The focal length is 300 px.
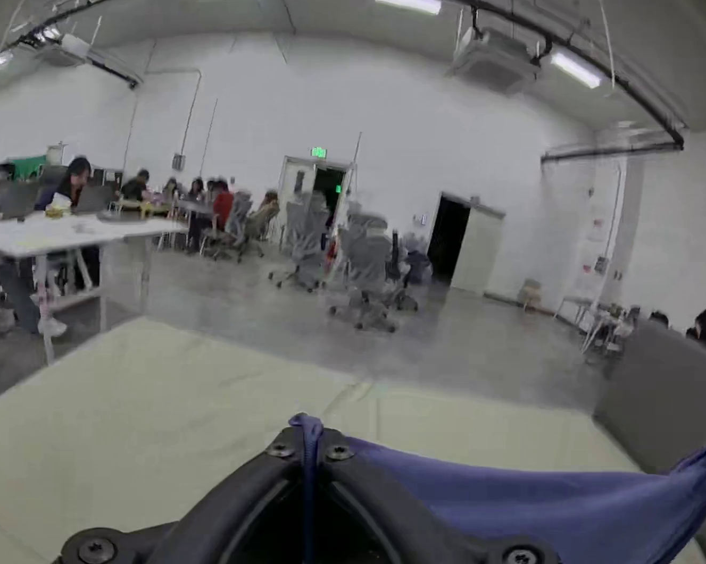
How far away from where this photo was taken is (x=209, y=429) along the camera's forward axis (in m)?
0.57

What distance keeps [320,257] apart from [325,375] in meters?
2.91

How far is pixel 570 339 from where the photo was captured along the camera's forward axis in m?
5.12

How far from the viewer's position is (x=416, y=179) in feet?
21.16

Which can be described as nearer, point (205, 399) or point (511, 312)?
point (205, 399)

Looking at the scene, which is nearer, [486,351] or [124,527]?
[124,527]

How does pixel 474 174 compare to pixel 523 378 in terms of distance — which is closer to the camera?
pixel 523 378

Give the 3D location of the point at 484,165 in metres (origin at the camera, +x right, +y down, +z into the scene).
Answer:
(3.108, -2.714, 6.374)

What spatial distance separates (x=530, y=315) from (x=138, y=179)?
328.92 inches

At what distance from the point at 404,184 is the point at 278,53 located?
431.8 centimetres

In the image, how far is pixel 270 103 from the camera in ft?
19.59

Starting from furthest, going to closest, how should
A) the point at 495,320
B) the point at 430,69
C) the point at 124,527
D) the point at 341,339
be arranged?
1. the point at 430,69
2. the point at 495,320
3. the point at 341,339
4. the point at 124,527

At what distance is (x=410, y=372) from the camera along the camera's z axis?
223.1cm

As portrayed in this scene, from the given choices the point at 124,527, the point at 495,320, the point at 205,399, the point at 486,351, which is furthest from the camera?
the point at 495,320

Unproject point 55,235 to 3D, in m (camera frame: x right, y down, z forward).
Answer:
(-1.223, -0.221, 0.832)

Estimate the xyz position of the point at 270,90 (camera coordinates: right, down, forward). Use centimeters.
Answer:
(-174.9, -442.9, 590.0)

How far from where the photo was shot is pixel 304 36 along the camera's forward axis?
5.61m

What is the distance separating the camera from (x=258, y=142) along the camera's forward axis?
6.16 metres

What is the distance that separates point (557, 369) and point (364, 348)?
2.63 meters

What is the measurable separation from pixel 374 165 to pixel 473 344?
4.55 m

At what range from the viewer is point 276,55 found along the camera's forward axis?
5.70 metres

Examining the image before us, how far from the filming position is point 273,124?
6.09 m

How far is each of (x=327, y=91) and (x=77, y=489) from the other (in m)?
7.34
